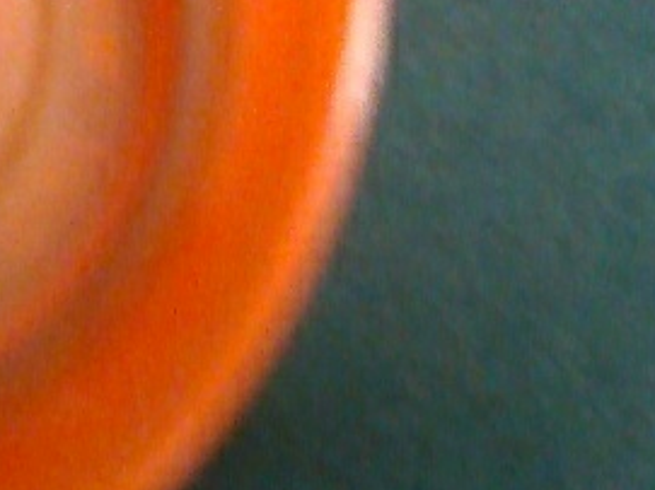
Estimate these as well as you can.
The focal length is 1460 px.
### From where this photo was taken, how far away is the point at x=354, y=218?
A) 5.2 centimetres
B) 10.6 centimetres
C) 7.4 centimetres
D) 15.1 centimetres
D

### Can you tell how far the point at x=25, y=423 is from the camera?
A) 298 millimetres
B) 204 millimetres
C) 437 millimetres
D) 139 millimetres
D

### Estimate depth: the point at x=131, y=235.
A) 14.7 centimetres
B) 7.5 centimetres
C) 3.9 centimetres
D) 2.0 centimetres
A

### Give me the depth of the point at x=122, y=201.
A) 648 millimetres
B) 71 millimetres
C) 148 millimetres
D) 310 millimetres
C

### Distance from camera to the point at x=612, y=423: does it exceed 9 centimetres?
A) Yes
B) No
A

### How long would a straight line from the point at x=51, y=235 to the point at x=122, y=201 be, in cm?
0.8 centimetres

